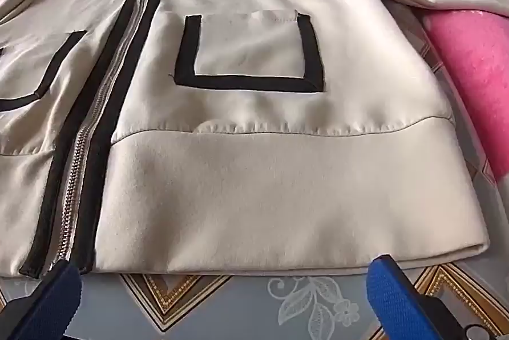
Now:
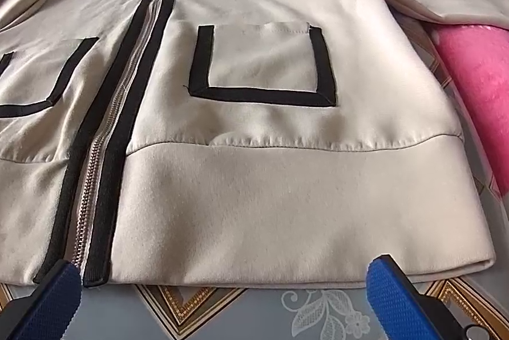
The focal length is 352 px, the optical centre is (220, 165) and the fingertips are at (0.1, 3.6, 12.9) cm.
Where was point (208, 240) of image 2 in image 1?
[192, 227]
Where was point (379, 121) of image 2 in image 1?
[368, 106]
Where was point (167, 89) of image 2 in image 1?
[153, 78]
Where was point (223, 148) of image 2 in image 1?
[207, 135]
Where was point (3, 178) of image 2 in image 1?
out of view
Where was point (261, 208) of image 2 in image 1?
[245, 195]
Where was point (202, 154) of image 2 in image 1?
[186, 141]
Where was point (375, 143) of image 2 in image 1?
[363, 127]
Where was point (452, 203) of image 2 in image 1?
[443, 186]
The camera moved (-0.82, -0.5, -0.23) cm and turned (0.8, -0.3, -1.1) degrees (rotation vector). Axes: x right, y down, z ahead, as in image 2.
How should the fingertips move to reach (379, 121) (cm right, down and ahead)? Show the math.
Match in image 1: (368, 106)
Lens distortion: too large to triangulate
Estimated depth ≈ 23.3 cm
Right of the camera ≈ 11.5 cm
Down from the camera ≈ -3.2 cm
From the fingertips = (right, down, depth) - fingertips = (11.5, -3.2, 23.3) - (0.1, 3.6, 12.9) = (11.4, -6.8, 10.4) cm
If I closed now, would that point be between the fingertips? no
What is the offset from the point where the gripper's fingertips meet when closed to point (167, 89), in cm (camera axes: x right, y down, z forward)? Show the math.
Match in image 1: (153, 78)
Lens distortion: too large to triangulate
Estimated depth ≈ 26.3 cm
Right of the camera = (x - centre x) * depth / focal length = (167 - 220) * 26.3 / 352 = -4.0 cm
Down from the camera = (y - centre y) * depth / focal length = (89 - 165) * 26.3 / 352 = -5.7 cm
From the fingertips = (right, down, depth) - fingertips = (-4.0, -5.7, 26.3) - (0.1, 3.6, 12.9) = (-4.1, -9.3, 13.4) cm
If I closed now, would that point be between the fingertips? no
